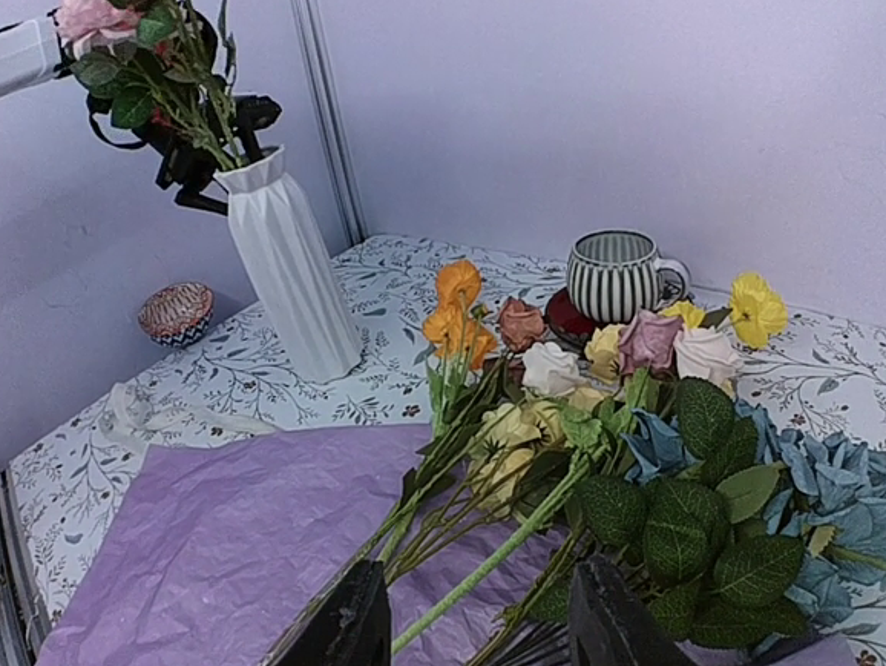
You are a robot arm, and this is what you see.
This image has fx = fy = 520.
If the white vase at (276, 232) rolls and bumps the grey striped mug, does the grey striped mug get pushed left or right as the camera sees it?
Answer: Right.
If the camera image is displayed rotated a half-turn, which side, left or right, would the white vase be on relative to the grey striped mug?
Answer: Right.
